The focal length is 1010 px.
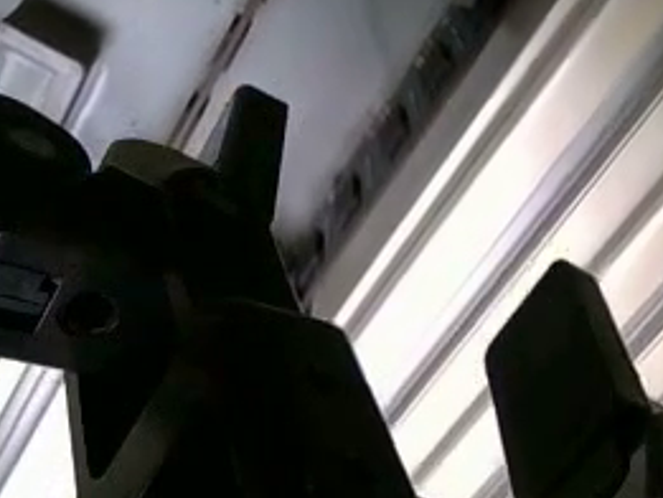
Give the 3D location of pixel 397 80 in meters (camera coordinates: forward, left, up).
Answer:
(0.204, -0.013, 0.034)

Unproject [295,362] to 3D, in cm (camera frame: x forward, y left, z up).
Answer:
(9.3, 0.3, -1.0)

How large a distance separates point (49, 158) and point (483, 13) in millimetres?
97

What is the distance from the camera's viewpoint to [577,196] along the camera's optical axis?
8.68 inches

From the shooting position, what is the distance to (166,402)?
9.7 centimetres

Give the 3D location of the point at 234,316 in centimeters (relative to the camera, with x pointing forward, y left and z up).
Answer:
(9.9, 0.9, -0.7)

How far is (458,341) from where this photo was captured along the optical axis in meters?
0.24

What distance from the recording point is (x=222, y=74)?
20.4 centimetres

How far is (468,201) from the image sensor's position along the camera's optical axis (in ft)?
0.73

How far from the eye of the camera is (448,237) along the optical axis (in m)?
0.23

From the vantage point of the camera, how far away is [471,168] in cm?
21.9

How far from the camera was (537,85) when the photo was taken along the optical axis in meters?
0.21

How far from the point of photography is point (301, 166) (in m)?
0.21

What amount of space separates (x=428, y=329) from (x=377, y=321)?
1.2 centimetres

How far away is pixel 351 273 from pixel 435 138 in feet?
0.12

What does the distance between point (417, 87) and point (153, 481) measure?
0.12m

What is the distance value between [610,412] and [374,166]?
9.8 centimetres
